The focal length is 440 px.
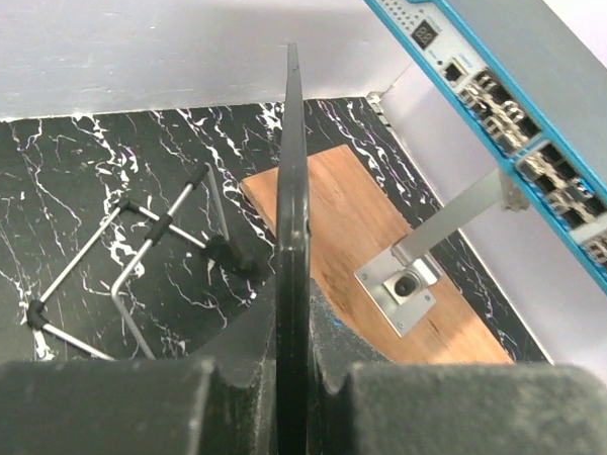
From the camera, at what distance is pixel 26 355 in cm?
33.9

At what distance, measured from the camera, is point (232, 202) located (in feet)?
1.741

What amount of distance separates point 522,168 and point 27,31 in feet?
1.345

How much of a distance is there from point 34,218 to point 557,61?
49.1 cm

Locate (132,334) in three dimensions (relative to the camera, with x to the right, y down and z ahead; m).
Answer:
(-0.155, 0.096, 0.391)

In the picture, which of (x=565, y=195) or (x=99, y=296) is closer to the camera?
(x=565, y=195)

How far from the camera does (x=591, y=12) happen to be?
0.597 meters

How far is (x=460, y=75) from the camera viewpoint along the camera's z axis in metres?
0.315

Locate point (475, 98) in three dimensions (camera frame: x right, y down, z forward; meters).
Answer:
(0.121, -0.090, 0.307)

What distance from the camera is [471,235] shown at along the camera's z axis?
0.772 m

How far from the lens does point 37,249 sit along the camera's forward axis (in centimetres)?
38.5

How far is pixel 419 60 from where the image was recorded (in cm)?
33.1

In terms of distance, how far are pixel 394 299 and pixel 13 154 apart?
45.3 centimetres

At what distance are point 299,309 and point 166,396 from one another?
0.195 feet

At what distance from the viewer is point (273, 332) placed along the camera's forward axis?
9.2cm

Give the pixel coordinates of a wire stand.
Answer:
[144, 251]

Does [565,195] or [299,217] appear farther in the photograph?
[565,195]

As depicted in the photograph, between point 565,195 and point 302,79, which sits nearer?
point 565,195
